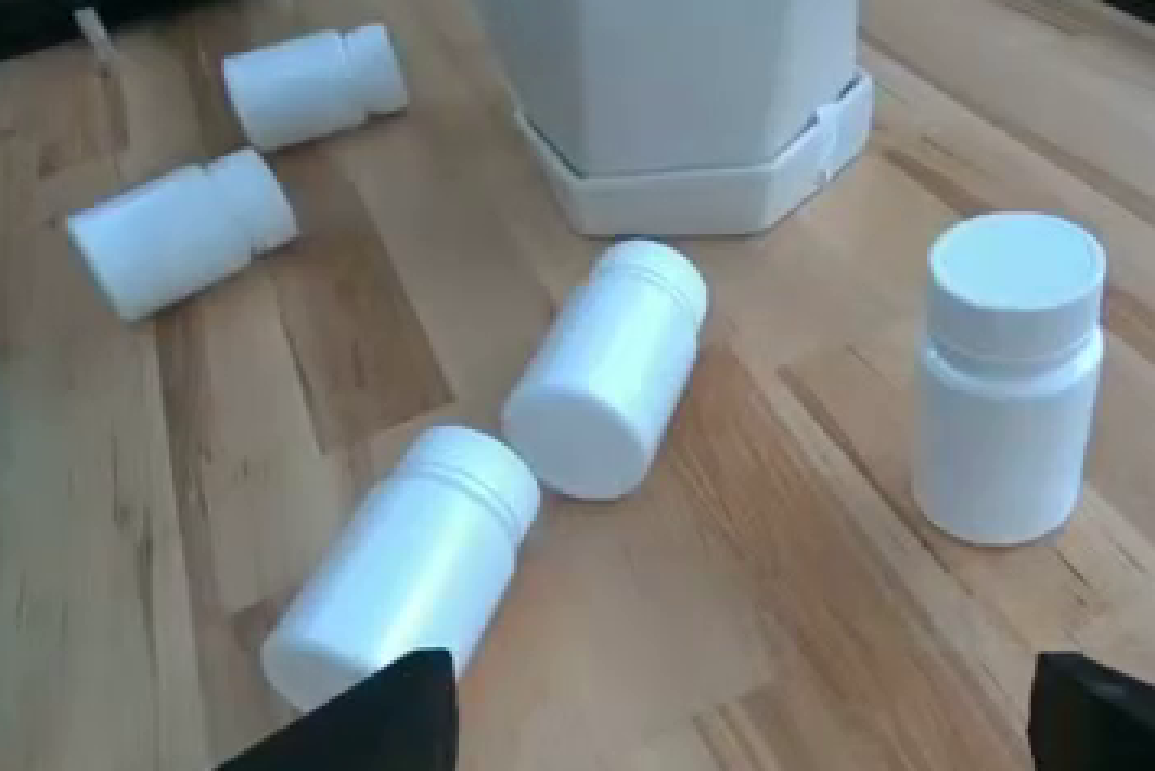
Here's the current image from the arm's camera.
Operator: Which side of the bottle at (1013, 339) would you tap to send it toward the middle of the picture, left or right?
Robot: Right
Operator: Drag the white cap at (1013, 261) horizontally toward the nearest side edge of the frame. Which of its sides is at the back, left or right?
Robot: Left
